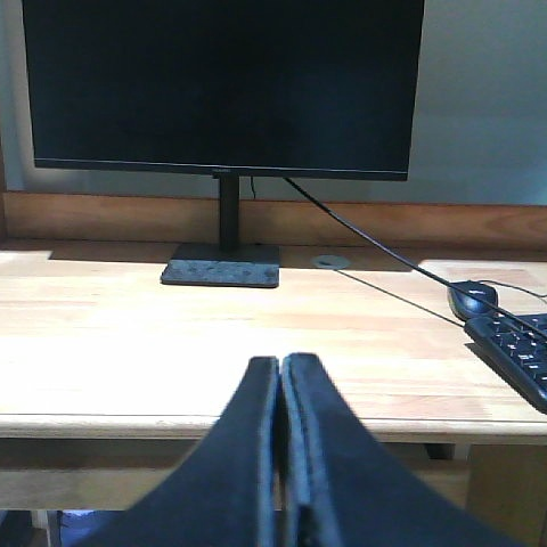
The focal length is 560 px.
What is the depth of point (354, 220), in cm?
100.3
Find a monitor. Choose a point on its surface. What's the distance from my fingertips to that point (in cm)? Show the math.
Where the fingertips would meet: pixel (285, 396), depth ≈ 12.0 cm
Monitor: pixel (220, 86), depth ≈ 77.3 cm
Forward = object depth - fingertip depth = 77.3 - 12.0 = 65.3 cm
Right of the fingertips ≈ -8.8 cm
Down from the fingertips ≈ -26.2 cm
Total distance = sqrt(forward^2 + right^2 + down^2) = sqrt(65.3^2 + (-8.8)^2 + (-26.2)^2) = 70.9 cm
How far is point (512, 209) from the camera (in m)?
1.01
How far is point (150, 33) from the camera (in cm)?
75.0
